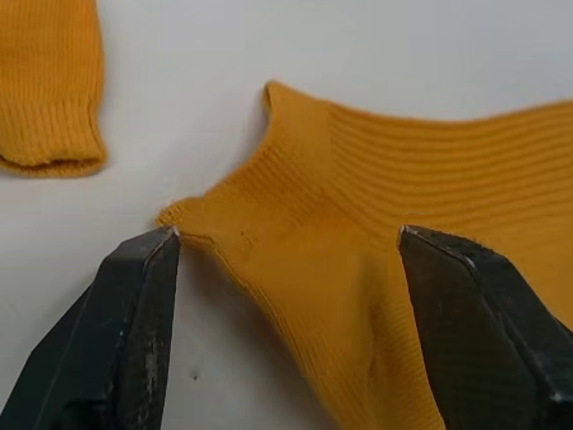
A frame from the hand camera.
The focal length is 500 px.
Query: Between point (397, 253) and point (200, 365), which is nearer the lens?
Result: Point (200, 365)
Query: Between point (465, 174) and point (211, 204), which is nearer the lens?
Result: Point (211, 204)
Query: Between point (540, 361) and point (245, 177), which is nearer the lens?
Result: Point (540, 361)
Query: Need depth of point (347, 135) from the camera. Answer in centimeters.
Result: 13.0 centimetres
